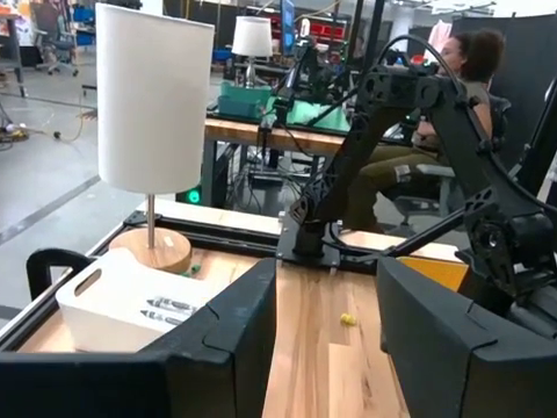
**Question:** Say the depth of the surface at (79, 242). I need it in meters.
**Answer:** I'd estimate 2.316 meters.

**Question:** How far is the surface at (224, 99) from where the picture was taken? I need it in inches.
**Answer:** The surface at (224, 99) sits about 77.2 inches away.

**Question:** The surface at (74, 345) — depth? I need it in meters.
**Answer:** It's 0.514 meters away.

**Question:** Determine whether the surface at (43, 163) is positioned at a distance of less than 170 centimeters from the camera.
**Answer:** No

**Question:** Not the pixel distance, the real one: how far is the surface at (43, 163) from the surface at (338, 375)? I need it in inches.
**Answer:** Estimated: 141.6 inches.

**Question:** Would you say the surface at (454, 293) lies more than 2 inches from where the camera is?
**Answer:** Yes

